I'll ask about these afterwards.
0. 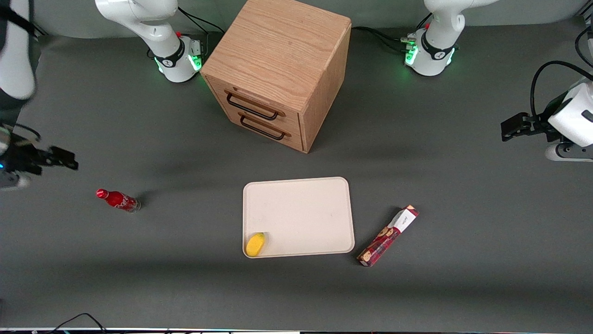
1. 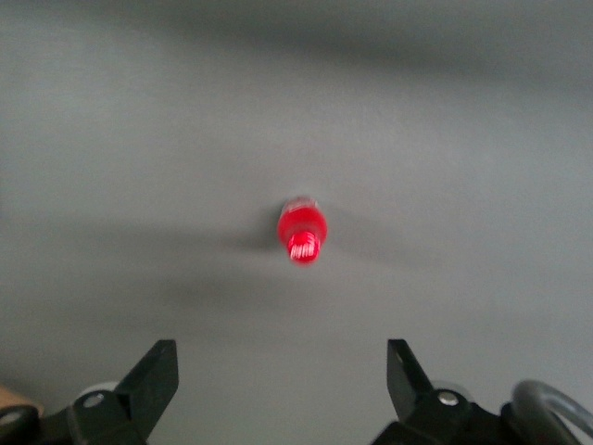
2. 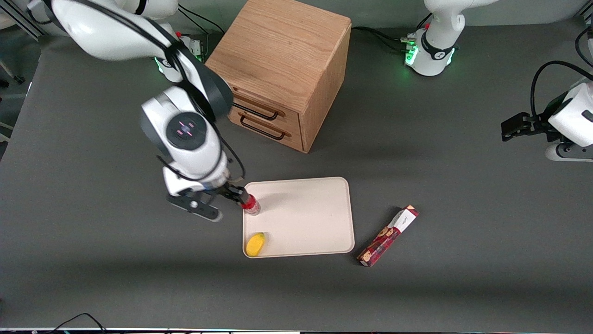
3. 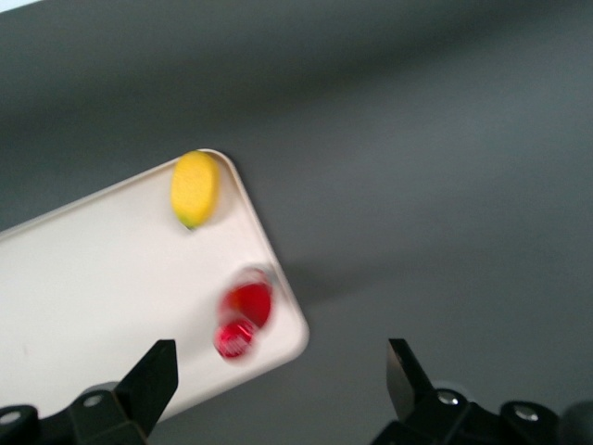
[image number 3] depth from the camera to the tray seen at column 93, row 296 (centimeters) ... 40.8
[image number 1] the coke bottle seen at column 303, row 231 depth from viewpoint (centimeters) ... 29.7
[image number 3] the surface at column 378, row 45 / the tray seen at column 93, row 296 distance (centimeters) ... 44.7
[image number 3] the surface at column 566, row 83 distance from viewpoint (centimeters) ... 45.0
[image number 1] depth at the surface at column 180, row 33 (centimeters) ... 41.8
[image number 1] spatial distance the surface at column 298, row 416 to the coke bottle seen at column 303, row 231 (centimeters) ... 35.0
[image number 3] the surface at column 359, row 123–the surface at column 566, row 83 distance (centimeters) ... 27.6
